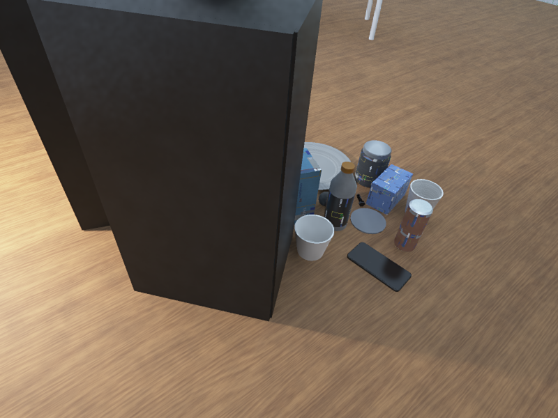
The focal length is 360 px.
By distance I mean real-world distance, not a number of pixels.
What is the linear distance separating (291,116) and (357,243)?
1.746 feet

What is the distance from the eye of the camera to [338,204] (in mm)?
868

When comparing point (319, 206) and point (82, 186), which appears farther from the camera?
point (319, 206)

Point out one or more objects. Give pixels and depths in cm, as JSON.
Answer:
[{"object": "bottle", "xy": [341, 196], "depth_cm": 85.1}, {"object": "cup", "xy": [314, 233], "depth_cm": 88.3}, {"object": "can", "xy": [413, 225], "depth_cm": 82.9}, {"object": "box", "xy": [388, 189], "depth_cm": 94.5}]

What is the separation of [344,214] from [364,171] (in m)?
0.20

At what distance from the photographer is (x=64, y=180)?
0.77 metres

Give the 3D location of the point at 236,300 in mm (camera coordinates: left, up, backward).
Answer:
(82, -179, -706)

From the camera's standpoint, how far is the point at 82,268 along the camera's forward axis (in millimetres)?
799

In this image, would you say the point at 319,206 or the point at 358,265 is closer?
the point at 358,265

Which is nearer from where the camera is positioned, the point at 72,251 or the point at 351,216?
the point at 72,251

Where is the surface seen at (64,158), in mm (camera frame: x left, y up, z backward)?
(438, 103, -741)

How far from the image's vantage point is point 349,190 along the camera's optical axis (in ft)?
2.76

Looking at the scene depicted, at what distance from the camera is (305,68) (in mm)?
487

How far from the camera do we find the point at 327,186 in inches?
40.95

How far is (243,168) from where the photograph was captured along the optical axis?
48.3 cm

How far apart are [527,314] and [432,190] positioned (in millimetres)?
353

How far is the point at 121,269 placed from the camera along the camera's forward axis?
804 millimetres

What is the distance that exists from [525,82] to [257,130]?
182.7 centimetres
